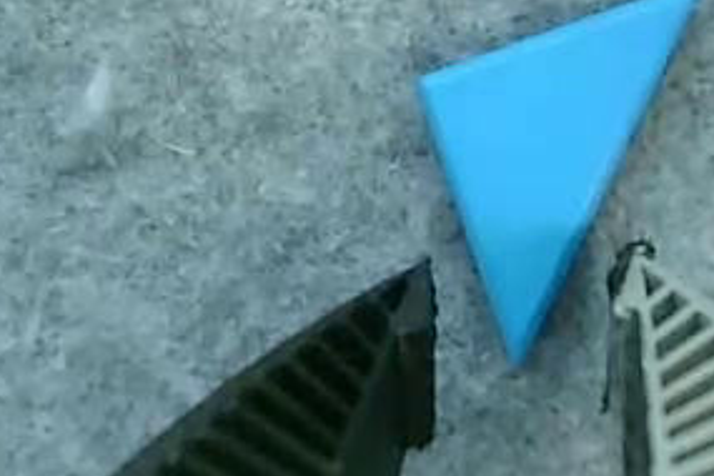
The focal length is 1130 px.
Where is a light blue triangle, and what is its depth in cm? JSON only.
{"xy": [547, 149], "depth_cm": 12.8}
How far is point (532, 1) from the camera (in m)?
0.14
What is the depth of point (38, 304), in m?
0.14
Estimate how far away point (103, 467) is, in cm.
14.0
